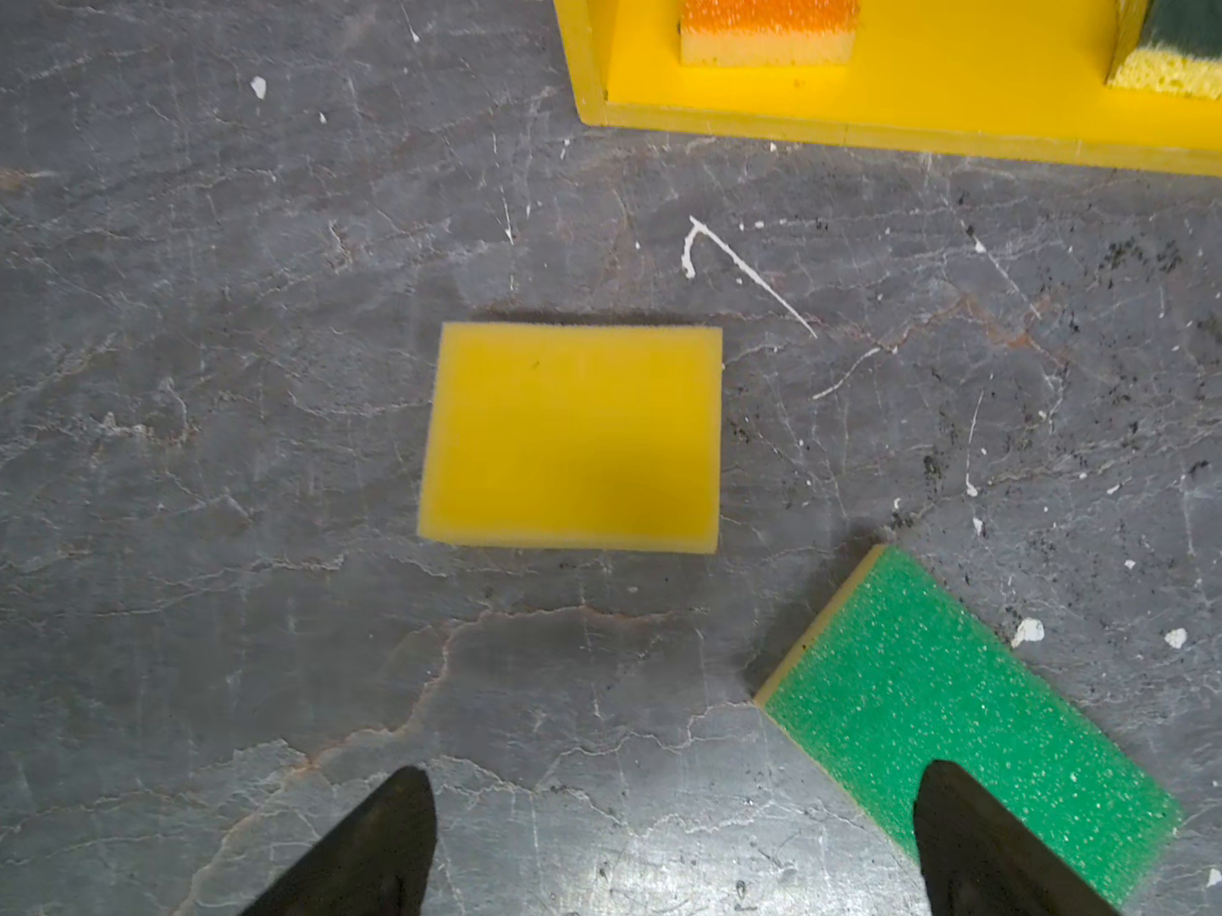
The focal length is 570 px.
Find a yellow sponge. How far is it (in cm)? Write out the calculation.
Pixel: (577, 417)
Edge pixels: (428, 432), (719, 440)
Apparent span = sqrt((719 - 428)**2 + (440 - 432)**2) = 291 px
Actual span ~ 9.7 cm
Distance from the camera = focal length * actual span / apparent span = 570 * 9.7 / 291 = 19.0 cm
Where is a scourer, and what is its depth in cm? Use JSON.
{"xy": [899, 686], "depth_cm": 18.3}
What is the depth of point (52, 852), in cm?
19.7
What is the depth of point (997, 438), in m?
0.217
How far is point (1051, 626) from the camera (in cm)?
20.4
